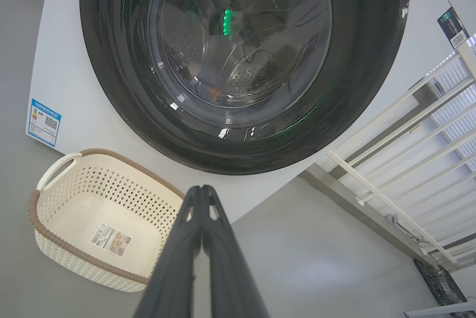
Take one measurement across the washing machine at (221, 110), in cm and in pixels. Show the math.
Actual size ~ 71.1 cm
Endpoints: (28, 110), (379, 110)
Apparent size = 379 - 28 = 351 px
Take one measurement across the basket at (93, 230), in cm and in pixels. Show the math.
Actual size ~ 23.0 cm
Endpoints: (74, 272), (126, 158)
Apparent size = sqrt((126 - 74)**2 + (272 - 158)**2) = 125 px
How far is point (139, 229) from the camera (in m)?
0.53
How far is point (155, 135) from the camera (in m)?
0.41
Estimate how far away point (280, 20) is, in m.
0.32
